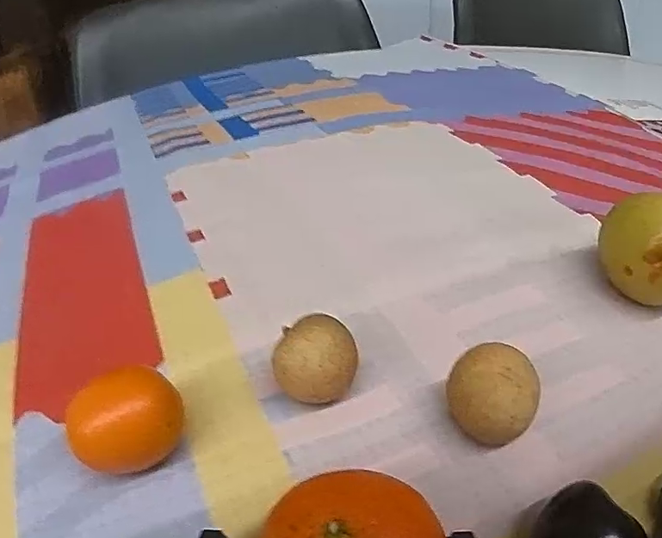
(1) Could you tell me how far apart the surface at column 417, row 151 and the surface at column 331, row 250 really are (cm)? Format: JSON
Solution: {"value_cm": 12.6}
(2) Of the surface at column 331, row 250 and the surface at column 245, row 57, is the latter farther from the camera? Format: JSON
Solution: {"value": true}
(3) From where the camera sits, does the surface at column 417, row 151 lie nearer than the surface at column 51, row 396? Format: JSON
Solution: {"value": false}
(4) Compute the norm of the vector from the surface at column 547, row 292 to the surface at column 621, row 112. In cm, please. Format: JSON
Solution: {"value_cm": 34.9}
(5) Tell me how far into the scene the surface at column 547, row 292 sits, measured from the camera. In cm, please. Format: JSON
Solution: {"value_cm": 20.3}
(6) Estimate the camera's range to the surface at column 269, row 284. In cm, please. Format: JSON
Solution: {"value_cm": 21.1}
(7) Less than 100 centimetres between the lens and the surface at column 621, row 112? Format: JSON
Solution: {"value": true}
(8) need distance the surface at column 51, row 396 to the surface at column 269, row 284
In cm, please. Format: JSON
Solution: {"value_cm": 9.4}
